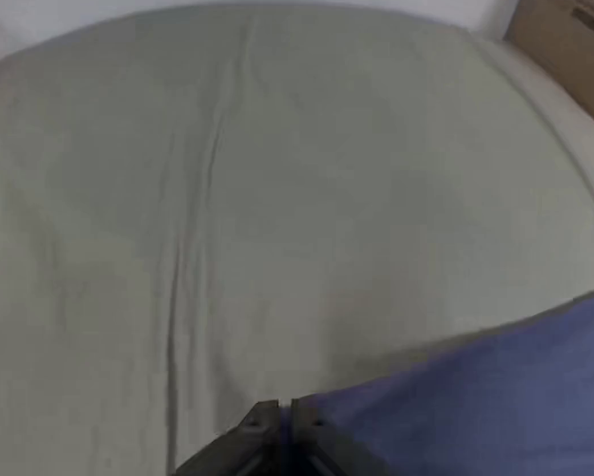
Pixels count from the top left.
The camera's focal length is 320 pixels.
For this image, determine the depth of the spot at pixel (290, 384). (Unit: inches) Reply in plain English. 6.7 in or so.
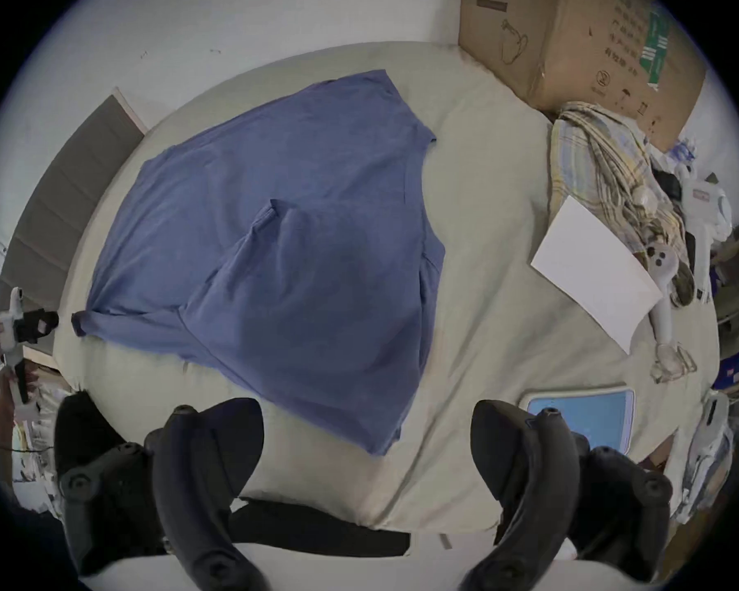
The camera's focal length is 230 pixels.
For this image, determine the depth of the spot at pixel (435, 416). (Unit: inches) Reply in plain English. 5.7 in or so.
